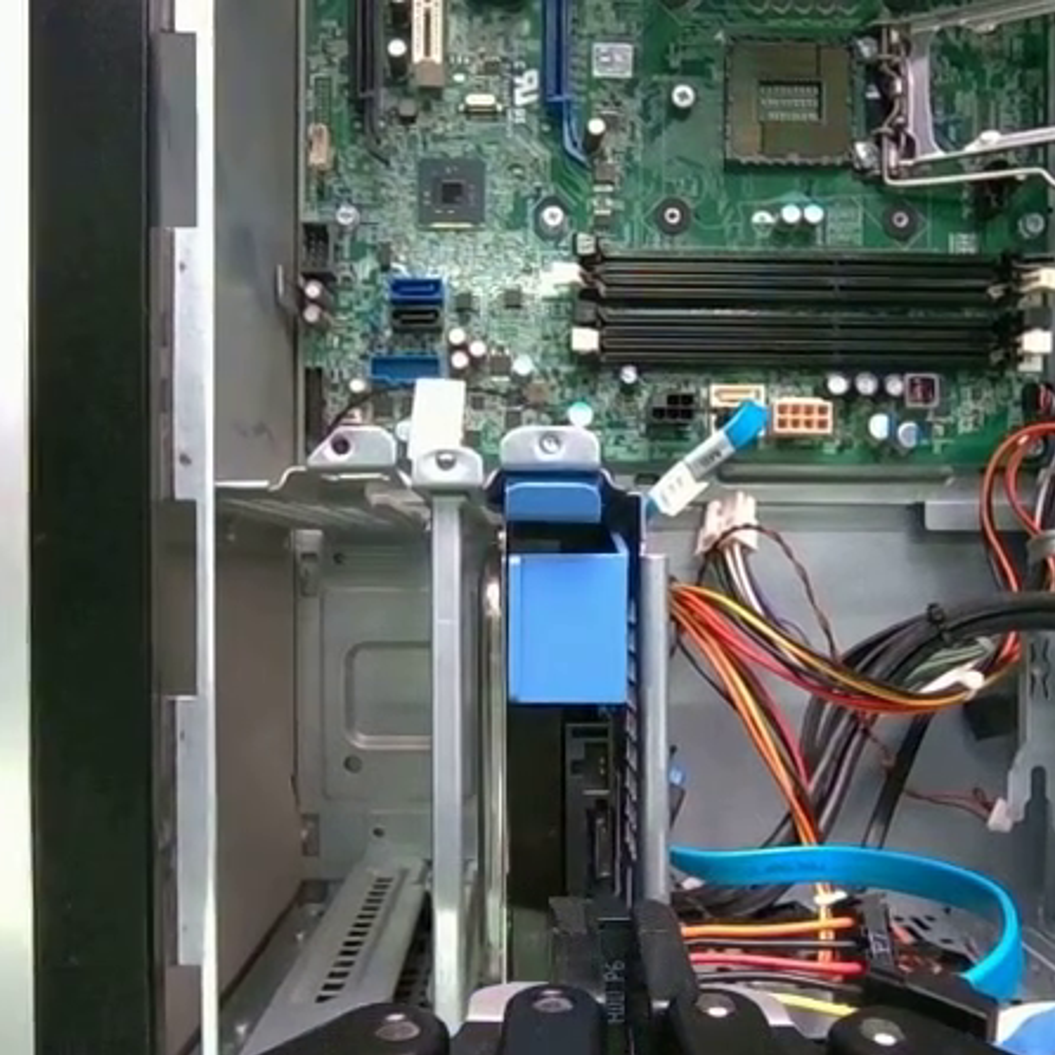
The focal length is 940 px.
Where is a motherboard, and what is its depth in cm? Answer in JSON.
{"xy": [613, 214], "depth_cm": 30.1}
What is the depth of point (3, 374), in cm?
31.6
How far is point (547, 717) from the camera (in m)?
0.168
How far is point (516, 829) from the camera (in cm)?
16.8
